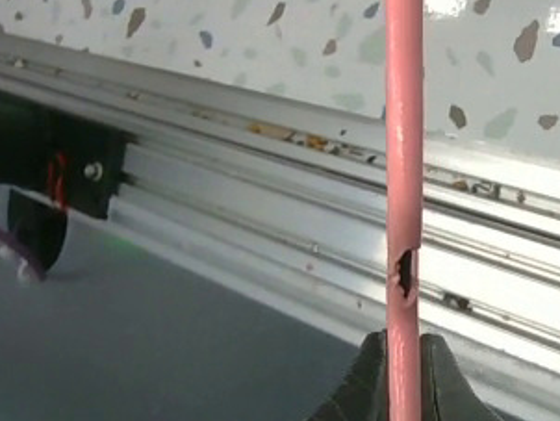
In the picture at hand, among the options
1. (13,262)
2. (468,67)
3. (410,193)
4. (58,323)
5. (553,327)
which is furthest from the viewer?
(13,262)

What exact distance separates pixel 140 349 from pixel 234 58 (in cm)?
22.1

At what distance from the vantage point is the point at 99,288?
59.0 cm

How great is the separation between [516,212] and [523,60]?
76 millimetres

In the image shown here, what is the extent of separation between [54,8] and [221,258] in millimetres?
285

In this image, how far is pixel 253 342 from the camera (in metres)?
0.475

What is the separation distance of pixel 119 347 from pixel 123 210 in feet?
0.336

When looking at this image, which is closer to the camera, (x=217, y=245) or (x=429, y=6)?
(x=429, y=6)

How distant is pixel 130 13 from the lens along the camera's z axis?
0.578 metres

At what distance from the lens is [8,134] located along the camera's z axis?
58.9 centimetres

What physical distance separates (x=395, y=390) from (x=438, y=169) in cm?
31.0

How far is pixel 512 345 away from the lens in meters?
0.351

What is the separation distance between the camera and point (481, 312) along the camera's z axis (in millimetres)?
366

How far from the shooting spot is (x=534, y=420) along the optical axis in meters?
0.340

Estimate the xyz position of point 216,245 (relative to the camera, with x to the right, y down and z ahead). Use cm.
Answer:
(-4.1, 2.4, 50.3)

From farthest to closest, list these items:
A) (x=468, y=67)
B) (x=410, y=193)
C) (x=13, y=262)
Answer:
(x=13, y=262) → (x=468, y=67) → (x=410, y=193)

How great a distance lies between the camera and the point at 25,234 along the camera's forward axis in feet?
2.155

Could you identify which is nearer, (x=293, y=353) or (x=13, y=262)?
(x=293, y=353)

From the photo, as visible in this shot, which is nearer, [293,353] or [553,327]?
[553,327]

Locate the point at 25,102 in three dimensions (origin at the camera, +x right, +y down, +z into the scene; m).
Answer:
(-0.198, -0.084, 0.628)

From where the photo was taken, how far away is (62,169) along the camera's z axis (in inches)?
24.08

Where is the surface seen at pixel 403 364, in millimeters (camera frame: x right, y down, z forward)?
(16, 20, 91)

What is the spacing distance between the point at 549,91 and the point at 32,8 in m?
0.481
